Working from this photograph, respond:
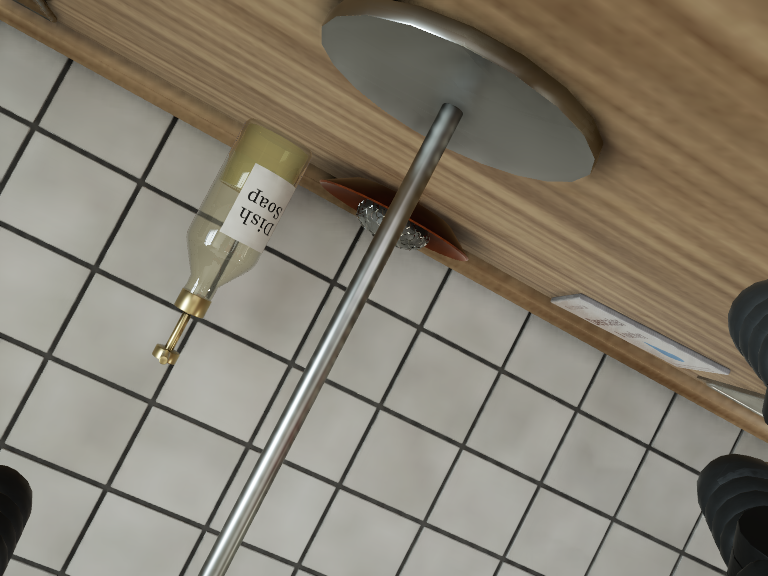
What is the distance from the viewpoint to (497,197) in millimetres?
450

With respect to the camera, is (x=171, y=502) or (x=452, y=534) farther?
(x=452, y=534)

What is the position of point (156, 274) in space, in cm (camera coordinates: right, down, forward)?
(-21.9, -1.3, 67.6)

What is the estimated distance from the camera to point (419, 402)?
746 millimetres

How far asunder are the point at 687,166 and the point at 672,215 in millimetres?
63

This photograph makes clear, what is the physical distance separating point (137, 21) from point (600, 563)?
729 mm

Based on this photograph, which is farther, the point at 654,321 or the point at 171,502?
the point at 171,502

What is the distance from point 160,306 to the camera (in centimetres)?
67.9

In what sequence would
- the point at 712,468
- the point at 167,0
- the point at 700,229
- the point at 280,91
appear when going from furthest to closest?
the point at 280,91 > the point at 167,0 > the point at 700,229 > the point at 712,468

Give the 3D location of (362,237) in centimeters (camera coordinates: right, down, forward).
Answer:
(-2.2, -5.2, 71.9)

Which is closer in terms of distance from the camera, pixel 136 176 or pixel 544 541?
pixel 136 176

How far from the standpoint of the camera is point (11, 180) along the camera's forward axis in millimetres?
642

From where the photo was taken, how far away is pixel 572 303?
2.205 feet

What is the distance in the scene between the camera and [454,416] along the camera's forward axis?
756 mm

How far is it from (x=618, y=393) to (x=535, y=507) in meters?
0.159

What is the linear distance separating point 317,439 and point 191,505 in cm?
13.9

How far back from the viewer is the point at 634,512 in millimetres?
815

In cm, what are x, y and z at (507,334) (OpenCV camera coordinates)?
(13.4, 5.0, 76.3)

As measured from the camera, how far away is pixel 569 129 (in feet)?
0.861

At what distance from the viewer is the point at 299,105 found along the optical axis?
0.477 meters

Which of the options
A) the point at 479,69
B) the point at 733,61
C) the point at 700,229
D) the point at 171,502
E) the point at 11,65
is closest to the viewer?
the point at 733,61

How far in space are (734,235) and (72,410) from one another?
59.2 centimetres

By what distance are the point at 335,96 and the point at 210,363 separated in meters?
0.368
